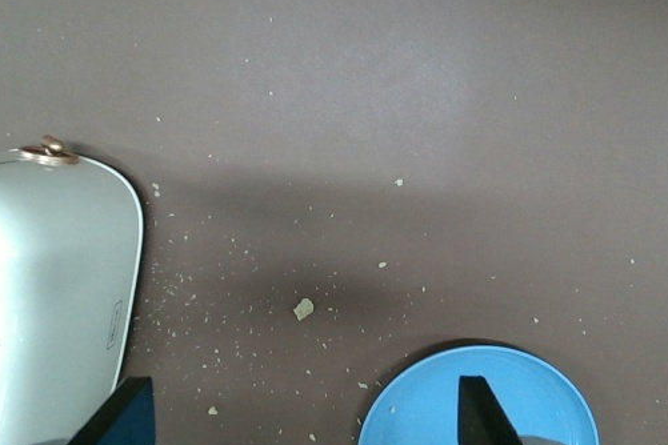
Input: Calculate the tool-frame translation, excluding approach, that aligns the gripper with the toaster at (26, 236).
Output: Left: 0.159 m, up: 0.028 m
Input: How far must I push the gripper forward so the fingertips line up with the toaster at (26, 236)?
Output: About 0.114 m
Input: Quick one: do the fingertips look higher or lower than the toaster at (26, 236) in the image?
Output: Lower
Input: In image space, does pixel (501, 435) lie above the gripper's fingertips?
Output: No
